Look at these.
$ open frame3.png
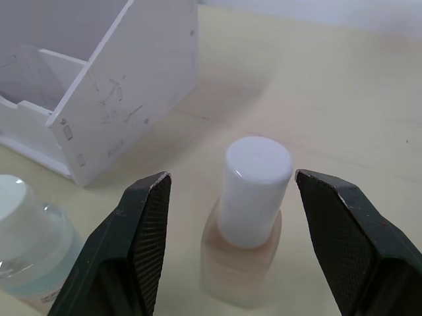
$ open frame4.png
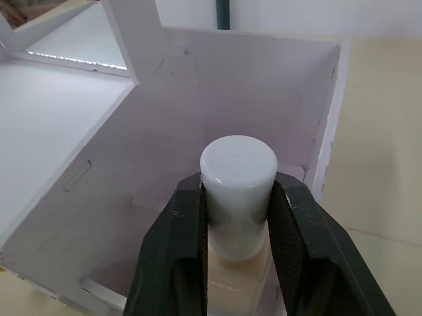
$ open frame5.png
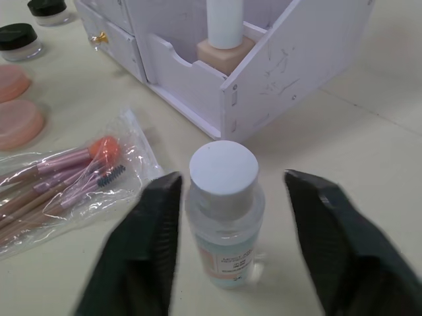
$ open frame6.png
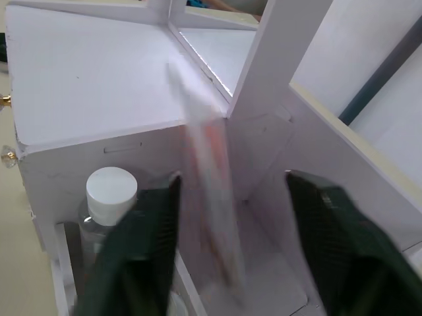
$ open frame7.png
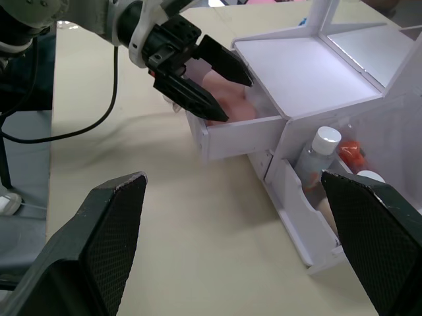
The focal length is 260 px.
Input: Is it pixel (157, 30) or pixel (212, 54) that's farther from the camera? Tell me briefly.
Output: Pixel (212, 54) is deeper.
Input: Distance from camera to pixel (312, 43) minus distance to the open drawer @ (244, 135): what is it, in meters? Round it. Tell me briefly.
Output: Pixel (312, 43) is 0.09 m farther back.
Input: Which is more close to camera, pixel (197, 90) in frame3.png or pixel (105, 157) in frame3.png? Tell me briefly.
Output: Going with pixel (105, 157) in frame3.png.
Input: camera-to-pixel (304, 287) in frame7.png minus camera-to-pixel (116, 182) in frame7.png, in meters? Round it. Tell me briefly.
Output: It's 0.19 m deeper.
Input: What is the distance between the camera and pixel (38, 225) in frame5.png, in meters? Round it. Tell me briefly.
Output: Somewhere near 0.19 m.
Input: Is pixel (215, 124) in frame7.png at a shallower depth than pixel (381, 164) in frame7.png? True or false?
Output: True.
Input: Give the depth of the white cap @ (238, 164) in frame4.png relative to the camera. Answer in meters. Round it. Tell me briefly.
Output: It's 0.08 m away.
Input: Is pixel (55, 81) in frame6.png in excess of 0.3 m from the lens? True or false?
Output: False.
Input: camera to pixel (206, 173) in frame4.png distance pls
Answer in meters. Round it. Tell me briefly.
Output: I'd say 0.08 m.
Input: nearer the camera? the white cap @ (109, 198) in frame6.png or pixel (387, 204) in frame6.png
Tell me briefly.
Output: The nearer one is the white cap @ (109, 198) in frame6.png.
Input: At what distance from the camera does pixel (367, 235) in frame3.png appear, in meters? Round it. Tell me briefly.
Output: Around 0.06 m.
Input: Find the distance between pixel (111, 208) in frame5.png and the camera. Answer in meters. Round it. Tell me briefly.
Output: 0.19 m or so.
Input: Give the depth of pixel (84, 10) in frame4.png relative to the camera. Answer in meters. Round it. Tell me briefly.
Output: Roughly 0.24 m.
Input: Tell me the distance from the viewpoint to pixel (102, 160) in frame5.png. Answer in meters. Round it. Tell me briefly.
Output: Roughly 0.21 m.
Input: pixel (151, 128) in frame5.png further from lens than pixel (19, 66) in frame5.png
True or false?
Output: False.
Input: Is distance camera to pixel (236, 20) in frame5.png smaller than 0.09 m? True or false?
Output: False.
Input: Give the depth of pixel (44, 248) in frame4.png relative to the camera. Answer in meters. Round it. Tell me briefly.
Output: Its depth is about 0.11 m.
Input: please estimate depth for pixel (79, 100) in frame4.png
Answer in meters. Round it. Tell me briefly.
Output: 0.16 m from the camera.
